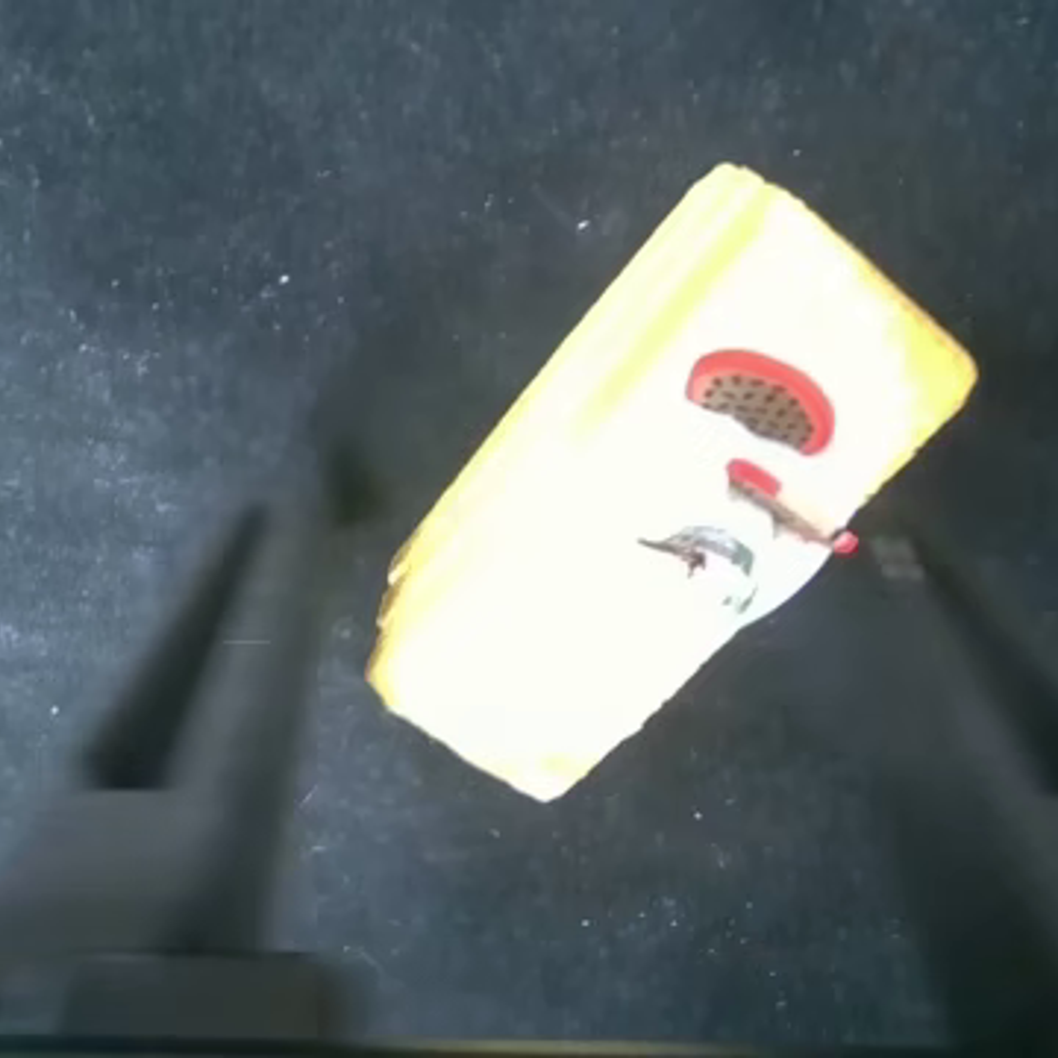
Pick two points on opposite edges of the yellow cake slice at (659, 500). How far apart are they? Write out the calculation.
Physical span ≈ 6.3 cm
Opposite edges: (452, 751), (862, 255)
Span in the image = √((862 − 452)² + (751 − 255)²) = 644 px
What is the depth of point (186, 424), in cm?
12.1
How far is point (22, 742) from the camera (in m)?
0.144
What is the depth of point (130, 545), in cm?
12.8
